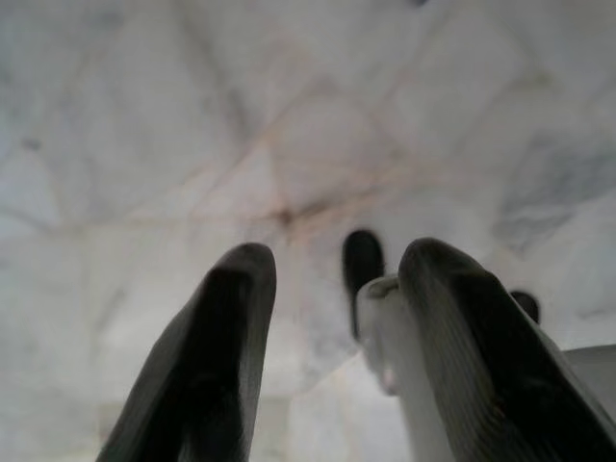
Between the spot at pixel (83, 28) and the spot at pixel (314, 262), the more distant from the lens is the spot at pixel (83, 28).
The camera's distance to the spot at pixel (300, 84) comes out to 0.67m.
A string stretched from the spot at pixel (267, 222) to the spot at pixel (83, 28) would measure 0.61m.
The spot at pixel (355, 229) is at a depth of 0.67m.
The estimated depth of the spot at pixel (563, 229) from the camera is 0.67m.
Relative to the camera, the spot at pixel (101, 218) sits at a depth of 0.70m.
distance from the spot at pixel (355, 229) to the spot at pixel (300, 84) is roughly 0.27m
